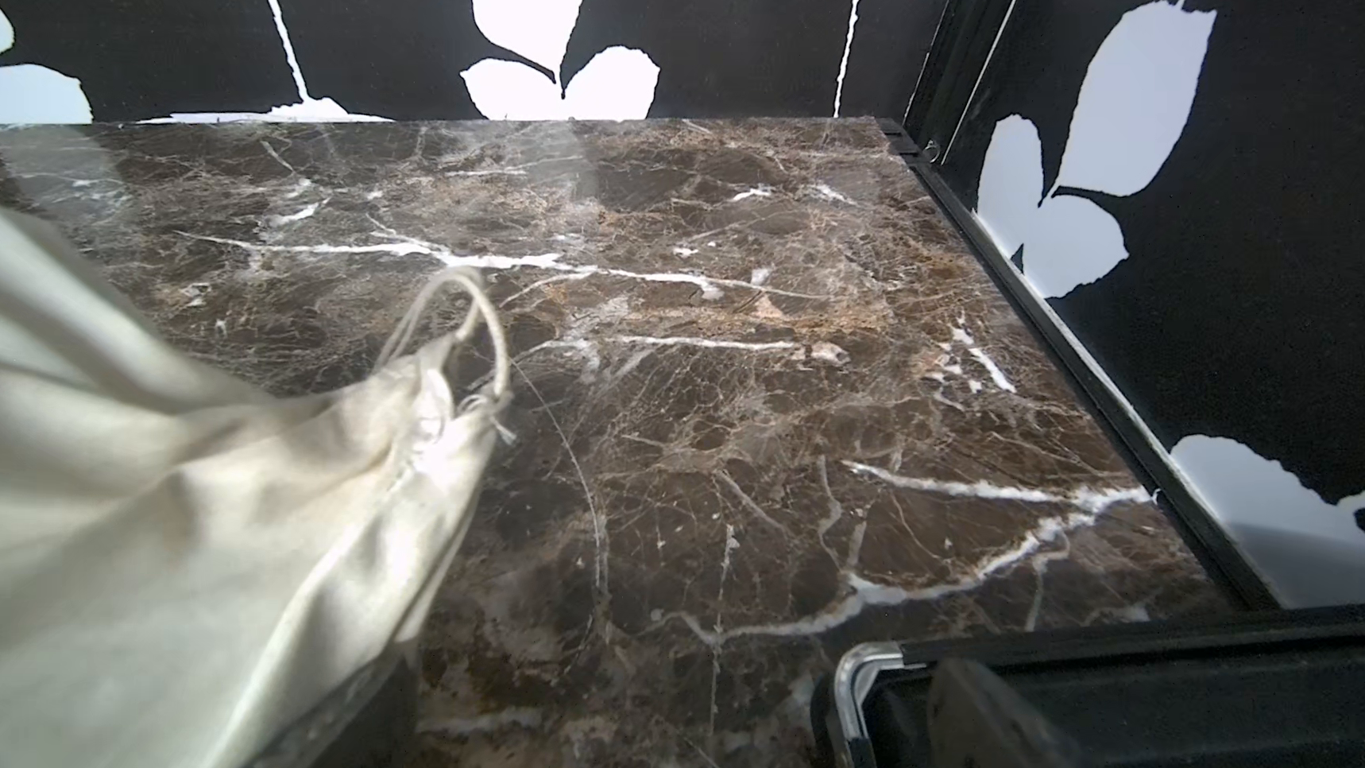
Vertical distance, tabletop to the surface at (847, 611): 0.000 m
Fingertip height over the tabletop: 0.071 m
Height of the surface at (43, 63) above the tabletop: 0.017 m
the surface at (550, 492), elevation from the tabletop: 0.000 m
